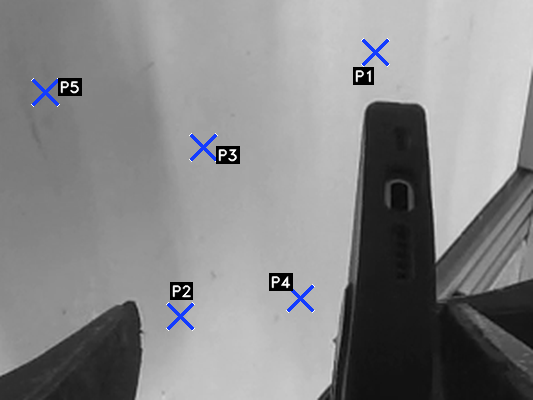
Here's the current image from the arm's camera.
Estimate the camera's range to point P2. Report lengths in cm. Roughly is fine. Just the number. 27
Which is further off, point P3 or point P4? point P4
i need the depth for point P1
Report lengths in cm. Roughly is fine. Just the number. 35
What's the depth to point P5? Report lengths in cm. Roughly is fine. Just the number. 19
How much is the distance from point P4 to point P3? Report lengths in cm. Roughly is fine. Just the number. 12
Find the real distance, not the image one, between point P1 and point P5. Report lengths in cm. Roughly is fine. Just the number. 20
